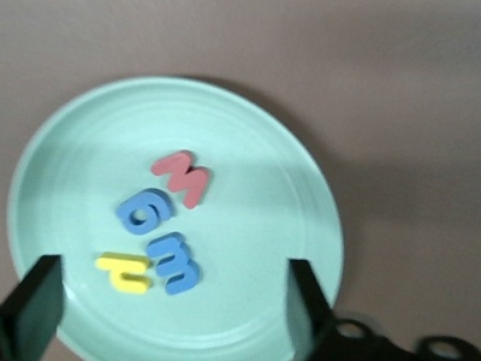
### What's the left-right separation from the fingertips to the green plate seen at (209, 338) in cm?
right 1.3 centimeters

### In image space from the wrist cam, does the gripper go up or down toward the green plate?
down

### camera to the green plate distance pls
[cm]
approximately 29.9 centimeters

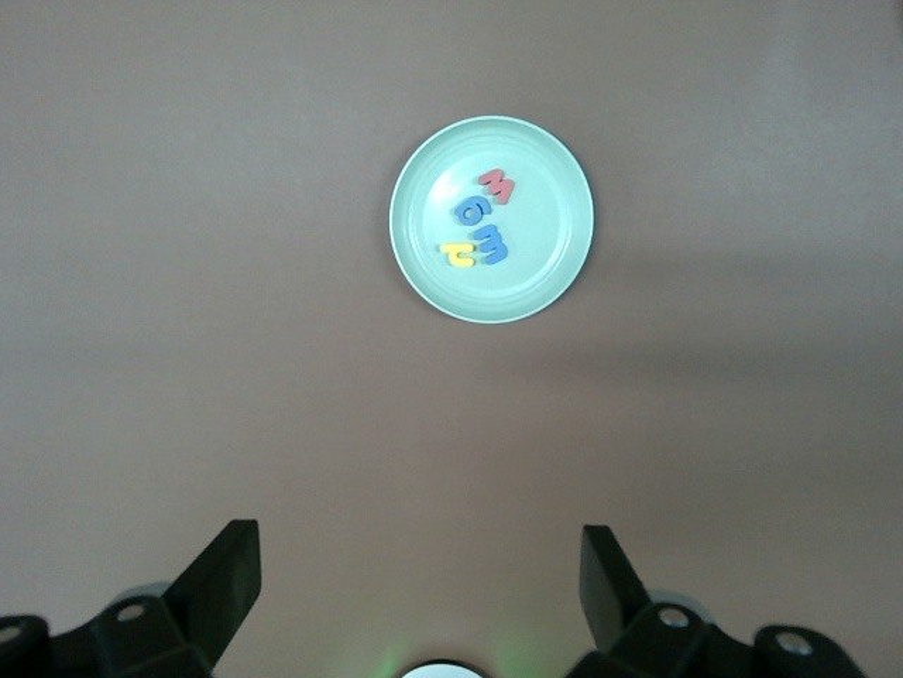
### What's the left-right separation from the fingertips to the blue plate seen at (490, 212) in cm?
right 4.4 centimeters

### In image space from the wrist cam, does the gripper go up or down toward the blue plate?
up

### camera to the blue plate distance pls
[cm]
approximately 55.1 centimeters

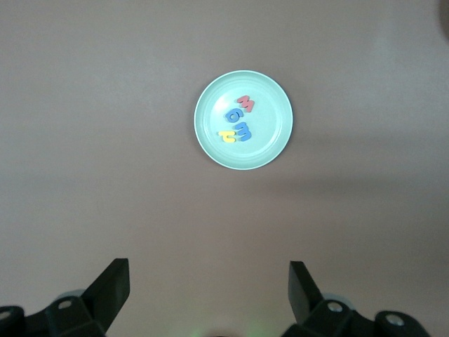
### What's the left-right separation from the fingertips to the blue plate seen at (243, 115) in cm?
right 4.5 centimeters

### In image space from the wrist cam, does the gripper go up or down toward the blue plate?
up

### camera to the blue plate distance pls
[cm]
approximately 56.8 centimeters

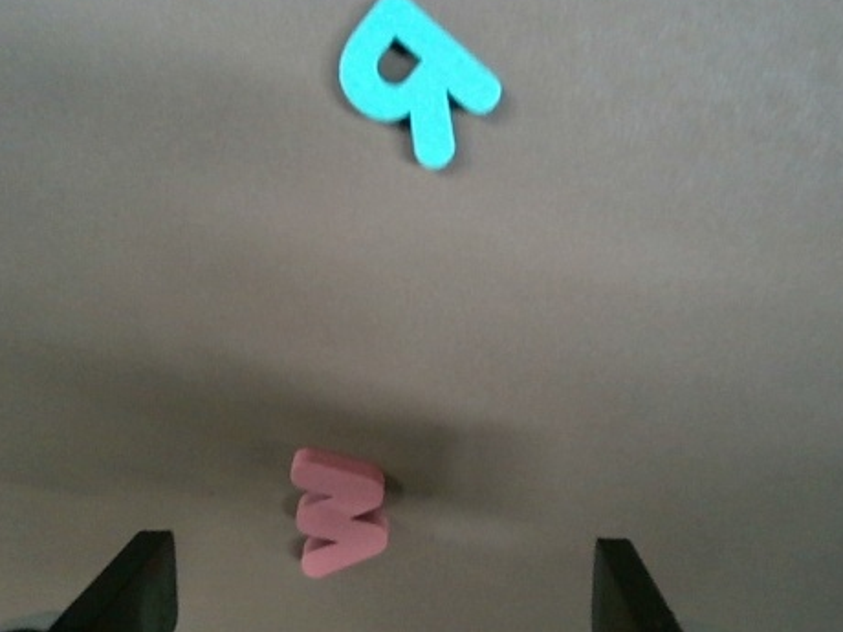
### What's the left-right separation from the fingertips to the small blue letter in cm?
right 1.4 centimeters

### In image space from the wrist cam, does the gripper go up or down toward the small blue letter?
up

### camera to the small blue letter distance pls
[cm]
approximately 15.7 centimeters

